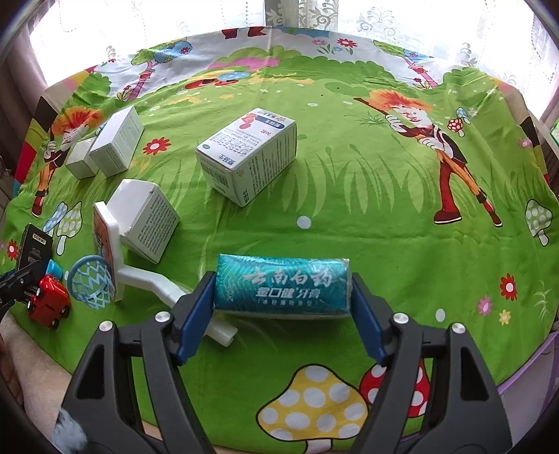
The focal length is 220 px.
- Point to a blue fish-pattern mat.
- I don't see any blue fish-pattern mat in this image.
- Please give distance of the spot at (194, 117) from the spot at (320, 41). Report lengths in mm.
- Roughly 338 millimetres in a straight line.
